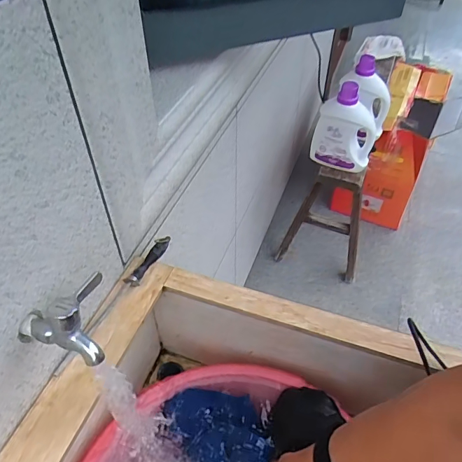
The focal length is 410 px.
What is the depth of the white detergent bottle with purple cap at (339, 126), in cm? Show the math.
Edge pixels: (353, 81), (330, 168)
Physical size ≈ 27.4 cm
Size in pixels = sqrt((353 - 330)^2 + (168 - 81)^2) = 90 px
Distance = focal length * physical size / size in pixels = 410 * 27.4 / 90 = 124.8 cm
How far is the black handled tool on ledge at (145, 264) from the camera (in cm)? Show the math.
Edge pixels: (168, 236), (129, 284)
Physical size ≈ 9.5 cm
Size in pixels = sqrt((168 - 129)^2 + (284 - 236)^2) = 62 px
Distance = focal length * physical size / size in pixels = 410 * 9.5 / 62 = 62.8 cm
